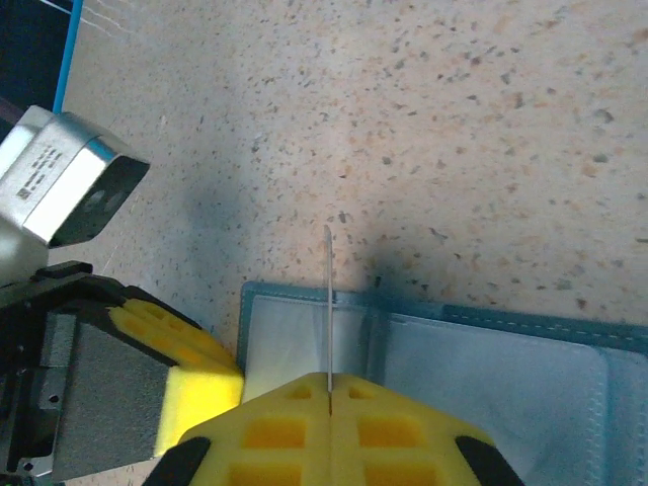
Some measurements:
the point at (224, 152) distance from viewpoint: 21.5 centimeters
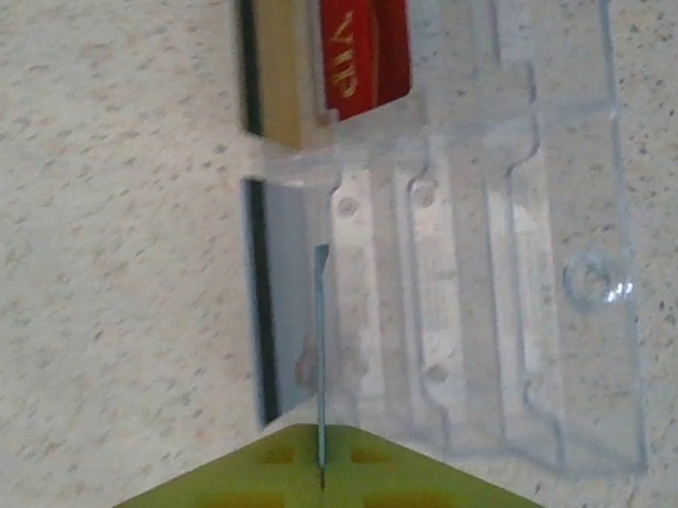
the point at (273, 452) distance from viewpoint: 8.1 centimeters
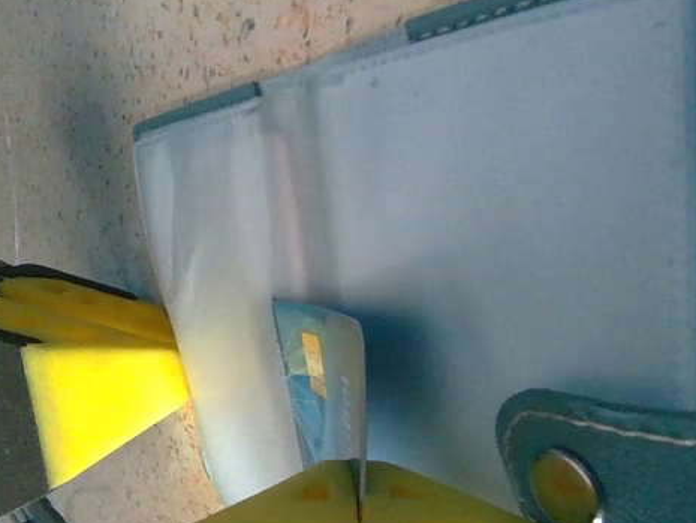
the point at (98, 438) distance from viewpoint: 13.8 centimeters
